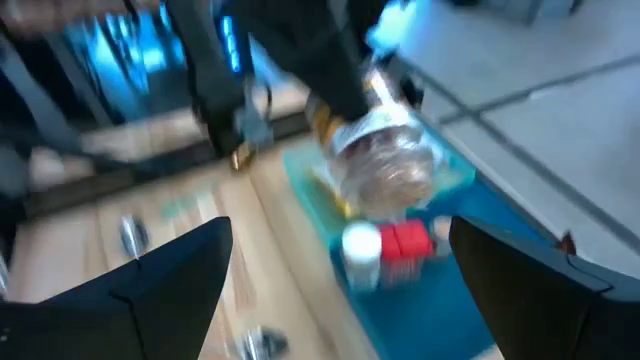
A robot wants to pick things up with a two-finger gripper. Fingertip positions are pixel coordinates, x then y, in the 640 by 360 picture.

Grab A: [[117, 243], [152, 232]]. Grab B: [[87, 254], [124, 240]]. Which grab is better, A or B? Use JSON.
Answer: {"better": "A", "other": "finger_hits_object"}

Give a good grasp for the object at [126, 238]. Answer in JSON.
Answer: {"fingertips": [[117, 239], [151, 233]]}

